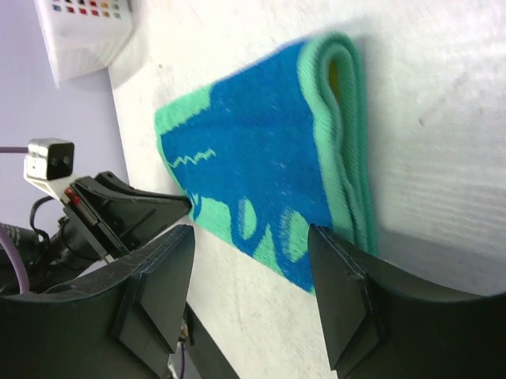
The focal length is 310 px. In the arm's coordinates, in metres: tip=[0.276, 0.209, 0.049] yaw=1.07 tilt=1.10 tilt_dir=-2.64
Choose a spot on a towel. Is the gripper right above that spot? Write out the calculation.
Towel: at (264, 146)
Where the gripper would land: (300, 211)
Error right in the image: about -0.035 m
Error up in the image: about 0.029 m
Image right, in the arm's axes = (cos(yaw), sin(yaw)) = (cos(1.07), sin(1.07)) = (0.480, 0.877)
Image up, in the arm's axes = (-sin(yaw), cos(yaw)) = (-0.877, 0.480)
Move = error right * image right + error up * image up = -0.035 * (0.480, 0.877) + 0.029 * (-0.877, 0.480) = (-0.042, -0.017) m
Target = tip + move = (0.276, 0.209) + (-0.042, -0.017) = (0.234, 0.192) m
Distance to move = sqrt((-0.042)^2 + (-0.017)^2) = 0.045 m
Lined up (within 0.02 m)? 0.045 >= 0.02, so no
